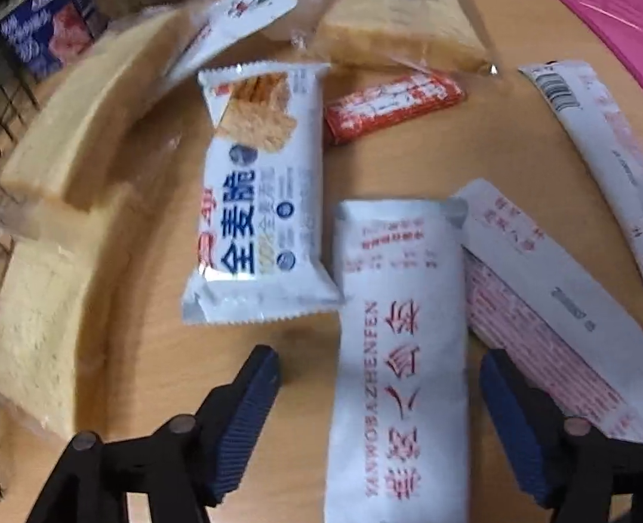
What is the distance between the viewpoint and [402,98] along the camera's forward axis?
151mm

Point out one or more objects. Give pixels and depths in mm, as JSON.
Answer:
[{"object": "white sachet", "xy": [399, 369], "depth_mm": 108}, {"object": "cracker pack", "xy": [262, 195], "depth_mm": 121}, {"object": "desk", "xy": [501, 21], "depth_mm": 181}]

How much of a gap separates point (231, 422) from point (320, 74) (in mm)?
132

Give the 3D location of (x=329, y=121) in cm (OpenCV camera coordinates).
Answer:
(0.2, -6.0, 15.0)

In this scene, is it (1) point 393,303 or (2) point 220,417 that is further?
(1) point 393,303

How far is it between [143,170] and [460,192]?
0.459 feet

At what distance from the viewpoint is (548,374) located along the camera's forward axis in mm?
104

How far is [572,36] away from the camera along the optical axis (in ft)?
0.57

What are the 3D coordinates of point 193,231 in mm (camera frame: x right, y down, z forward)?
(-56, -13, 152)

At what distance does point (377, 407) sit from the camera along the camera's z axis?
106 millimetres

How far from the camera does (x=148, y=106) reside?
15.4 cm

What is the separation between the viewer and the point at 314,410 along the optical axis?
0.394 feet

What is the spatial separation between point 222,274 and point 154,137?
0.10 meters

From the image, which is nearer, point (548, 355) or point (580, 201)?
point (548, 355)

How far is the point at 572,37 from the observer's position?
0.17 meters

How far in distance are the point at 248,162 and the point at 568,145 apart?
148mm

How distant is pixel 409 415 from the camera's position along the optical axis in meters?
0.10

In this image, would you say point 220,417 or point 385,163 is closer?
point 220,417
